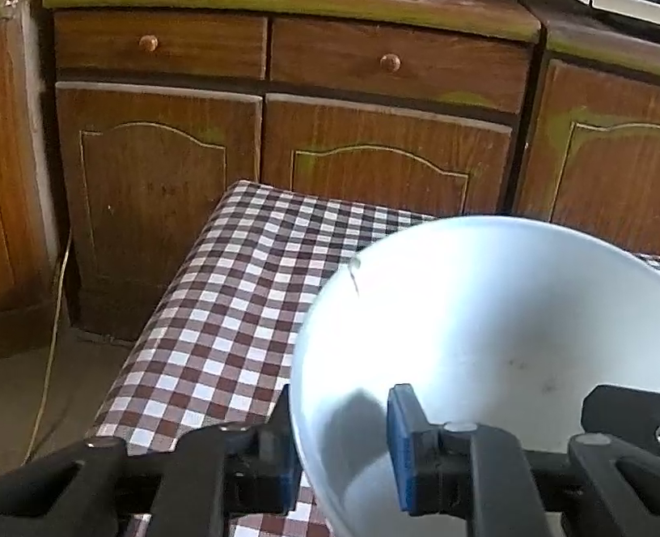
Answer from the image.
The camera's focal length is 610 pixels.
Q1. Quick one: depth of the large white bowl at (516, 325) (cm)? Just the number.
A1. 17.7

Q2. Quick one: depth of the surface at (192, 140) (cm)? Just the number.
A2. 90.5

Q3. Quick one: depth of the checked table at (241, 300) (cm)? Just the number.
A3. 56.7

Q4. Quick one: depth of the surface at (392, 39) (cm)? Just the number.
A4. 77.9

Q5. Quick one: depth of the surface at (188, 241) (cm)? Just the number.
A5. 100.7

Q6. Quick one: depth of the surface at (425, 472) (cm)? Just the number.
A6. 10.0

